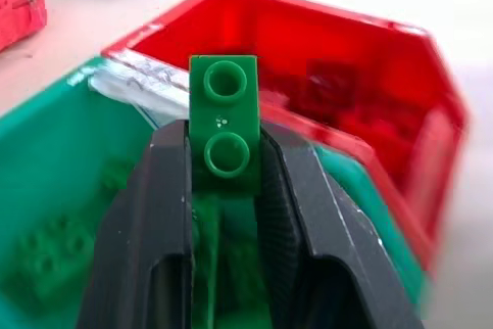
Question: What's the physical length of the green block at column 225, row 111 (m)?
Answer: 0.03

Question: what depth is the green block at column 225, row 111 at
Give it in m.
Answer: 0.09

